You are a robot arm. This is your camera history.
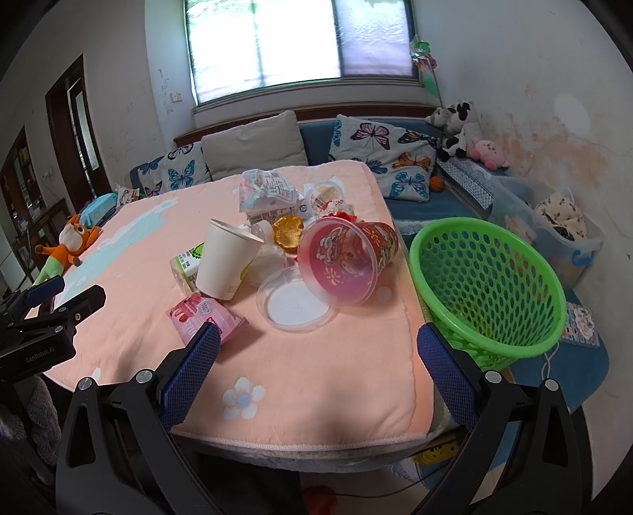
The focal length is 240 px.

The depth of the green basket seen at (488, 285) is 15.5 inches.
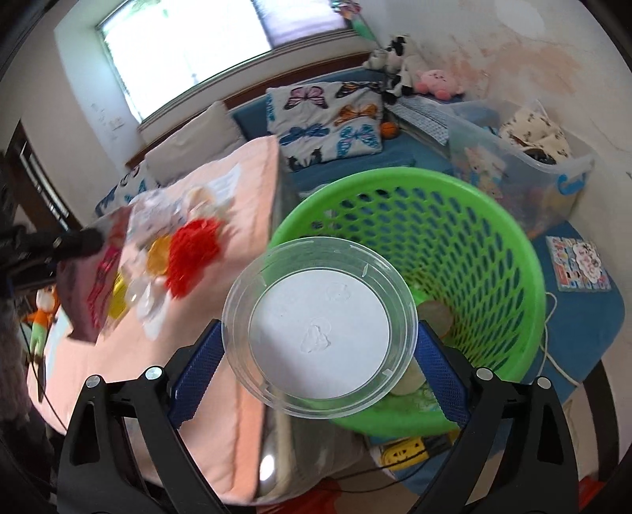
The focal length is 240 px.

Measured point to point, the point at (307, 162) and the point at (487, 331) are 40.1 inches apart.
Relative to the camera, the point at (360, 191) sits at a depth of 11.3 inches.
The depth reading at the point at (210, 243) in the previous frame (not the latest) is 10.3 inches.
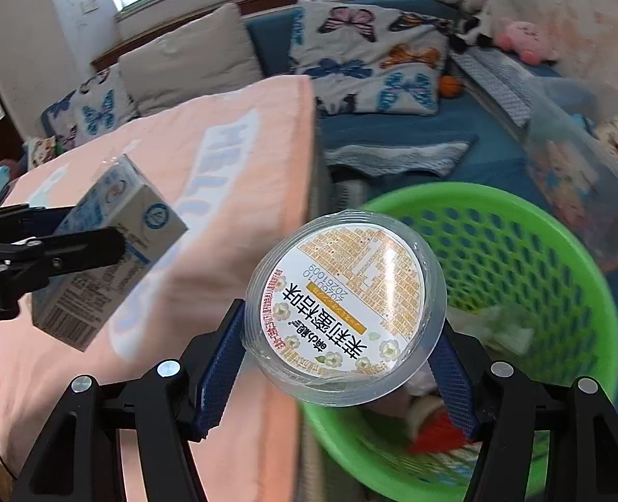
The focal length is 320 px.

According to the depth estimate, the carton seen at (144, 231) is 5.9 inches from the camera.
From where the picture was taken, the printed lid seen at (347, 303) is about 4.0 inches away.
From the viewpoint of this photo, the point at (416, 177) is 28.8 inches away.
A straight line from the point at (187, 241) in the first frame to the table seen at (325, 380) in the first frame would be 14.9 inches long.
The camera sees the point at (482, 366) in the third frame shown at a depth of 3.1 inches.
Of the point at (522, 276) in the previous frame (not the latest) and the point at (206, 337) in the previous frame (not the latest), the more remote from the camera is the point at (522, 276) in the previous frame (not the latest).
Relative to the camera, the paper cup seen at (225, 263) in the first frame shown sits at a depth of 10.3 inches.
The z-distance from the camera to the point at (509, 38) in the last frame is 27.6 inches.
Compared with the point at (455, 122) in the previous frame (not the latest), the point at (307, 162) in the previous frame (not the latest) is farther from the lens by 21.7 inches.
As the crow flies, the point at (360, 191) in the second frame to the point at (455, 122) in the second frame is 19.2 inches.
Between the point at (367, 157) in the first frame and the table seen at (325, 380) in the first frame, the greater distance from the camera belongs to the point at (367, 157) in the first frame.
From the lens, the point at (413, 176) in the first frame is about 44.4 inches away.
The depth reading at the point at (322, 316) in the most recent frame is 4.0 inches.
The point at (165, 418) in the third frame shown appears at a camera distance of 2.4 inches.
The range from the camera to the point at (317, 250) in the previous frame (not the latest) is 4.7 inches.
